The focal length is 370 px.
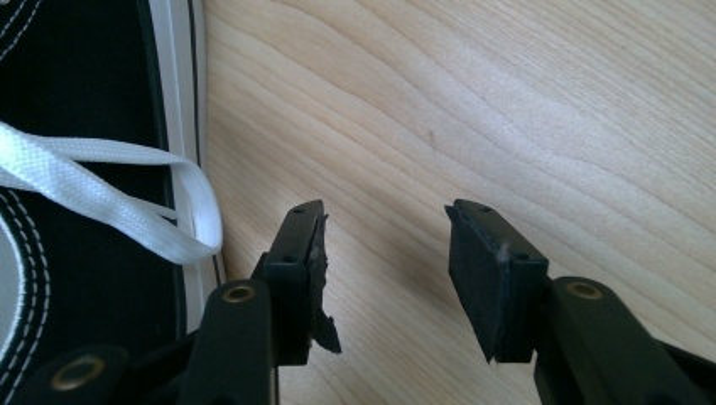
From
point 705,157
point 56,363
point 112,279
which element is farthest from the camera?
point 705,157

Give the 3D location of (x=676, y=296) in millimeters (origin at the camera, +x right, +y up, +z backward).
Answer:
(108, -32, -123)

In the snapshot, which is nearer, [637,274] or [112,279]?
[112,279]

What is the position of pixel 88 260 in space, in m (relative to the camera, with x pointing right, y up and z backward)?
(-0.068, -0.015, -0.093)

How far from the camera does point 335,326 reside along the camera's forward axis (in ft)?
0.445

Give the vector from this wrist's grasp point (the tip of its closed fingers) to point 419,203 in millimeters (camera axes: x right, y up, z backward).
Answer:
(14, 6, -23)

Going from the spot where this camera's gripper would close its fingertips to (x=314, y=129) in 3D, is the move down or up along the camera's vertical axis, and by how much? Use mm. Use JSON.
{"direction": "up", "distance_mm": 35}

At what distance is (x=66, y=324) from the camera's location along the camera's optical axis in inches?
3.39

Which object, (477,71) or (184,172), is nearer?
(184,172)

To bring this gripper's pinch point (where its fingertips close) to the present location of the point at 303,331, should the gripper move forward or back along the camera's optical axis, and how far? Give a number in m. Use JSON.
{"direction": "back", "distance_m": 0.039}

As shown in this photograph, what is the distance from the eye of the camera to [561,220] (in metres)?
0.129

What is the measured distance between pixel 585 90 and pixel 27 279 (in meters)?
0.174

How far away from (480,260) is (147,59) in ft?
0.383

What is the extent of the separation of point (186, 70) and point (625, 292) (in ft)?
0.568

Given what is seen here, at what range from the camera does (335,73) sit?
0.469ft

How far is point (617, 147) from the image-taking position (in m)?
0.129

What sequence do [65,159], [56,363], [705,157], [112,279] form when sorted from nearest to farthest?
[56,363], [65,159], [112,279], [705,157]

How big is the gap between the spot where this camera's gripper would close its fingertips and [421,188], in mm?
30

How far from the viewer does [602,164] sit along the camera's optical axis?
129mm

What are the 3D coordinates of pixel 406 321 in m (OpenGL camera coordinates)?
(0.018, -0.043, -0.133)

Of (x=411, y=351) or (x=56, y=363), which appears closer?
(x=56, y=363)

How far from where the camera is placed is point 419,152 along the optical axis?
0.137 metres

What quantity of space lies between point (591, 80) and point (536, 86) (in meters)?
0.019

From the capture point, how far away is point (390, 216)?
137mm

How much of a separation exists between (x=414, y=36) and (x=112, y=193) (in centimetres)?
11.5

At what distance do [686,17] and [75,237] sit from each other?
0.205 m

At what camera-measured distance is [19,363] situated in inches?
3.08
